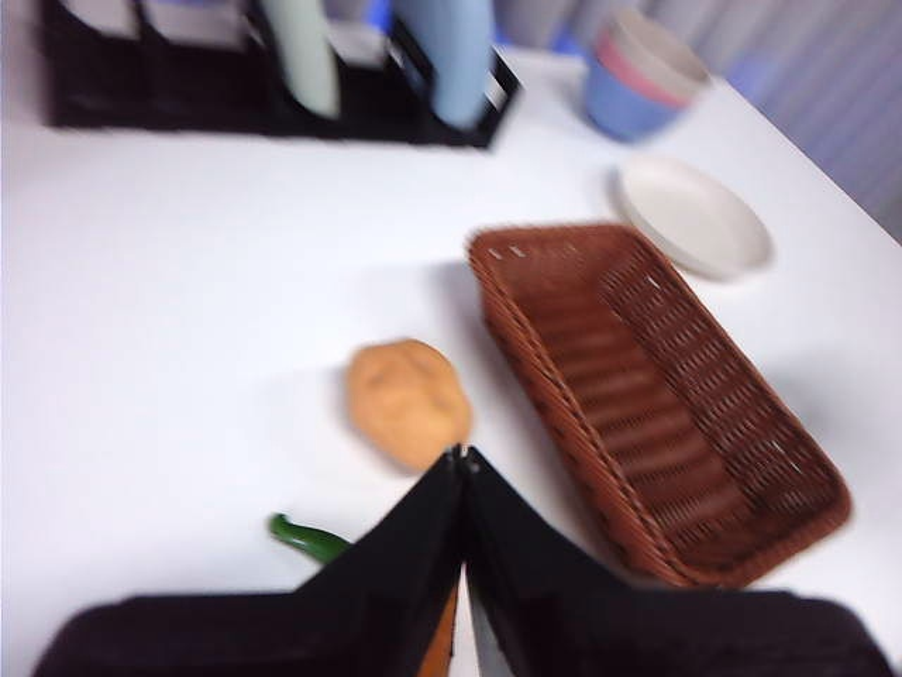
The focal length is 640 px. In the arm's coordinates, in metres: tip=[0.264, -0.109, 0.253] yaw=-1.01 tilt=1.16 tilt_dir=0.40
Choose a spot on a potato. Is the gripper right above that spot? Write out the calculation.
Potato: pixel (410, 401)
Going straight down, the gripper lands: below the picture
Offset right in the picture: about 0.031 m
Offset up in the picture: about 0.152 m
Picture right, in the arm's axes = (cos(yaw), sin(yaw)) = (cos(-1.01), sin(-1.01)) = (0.532, -0.847)
Picture up, in the arm's axes = (-sin(yaw), cos(yaw)) = (0.847, 0.532)
Move = offset right * picture right + offset up * picture up = 0.031 * (0.532, -0.847) + 0.152 * (0.847, 0.532) = (0.145, 0.055) m
Target = tip + move = (0.264, -0.109) + (0.145, 0.055) = (0.409, -0.054) m
Length of the move = sqrt(0.145^2 + 0.055^2) = 0.155 m
Lined up (within 0.02 m)? 0.155 >= 0.02, so no
